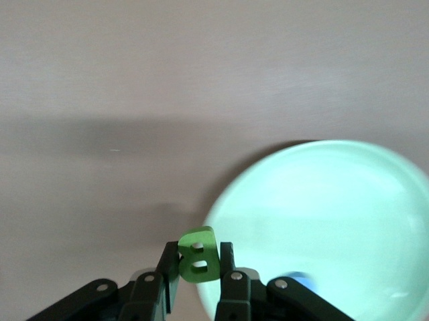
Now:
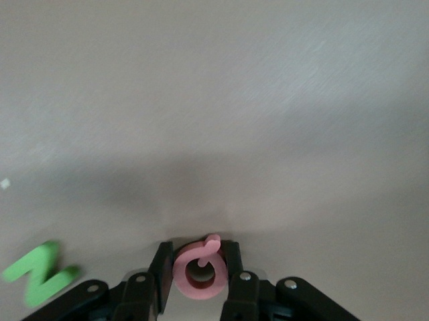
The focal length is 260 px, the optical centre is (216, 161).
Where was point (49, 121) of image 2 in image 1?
out of view
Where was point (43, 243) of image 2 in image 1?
out of view
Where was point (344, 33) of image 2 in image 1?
[137, 144]
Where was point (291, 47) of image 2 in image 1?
[97, 145]
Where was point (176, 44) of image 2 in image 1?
[12, 123]
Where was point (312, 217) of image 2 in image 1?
[95, 262]
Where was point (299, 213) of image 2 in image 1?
[87, 258]
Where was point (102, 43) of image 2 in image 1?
out of view
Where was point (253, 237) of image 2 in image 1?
[52, 266]
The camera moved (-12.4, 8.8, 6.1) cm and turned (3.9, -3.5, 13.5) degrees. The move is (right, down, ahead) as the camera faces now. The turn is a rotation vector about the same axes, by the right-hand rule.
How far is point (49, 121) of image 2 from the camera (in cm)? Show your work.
Same point in image 1: out of view, so can't triangulate
Estimated depth ~ 15.3 cm
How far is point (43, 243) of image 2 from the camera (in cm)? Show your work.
Same point in image 1: out of view, so can't triangulate
Estimated depth ~ 15.9 cm
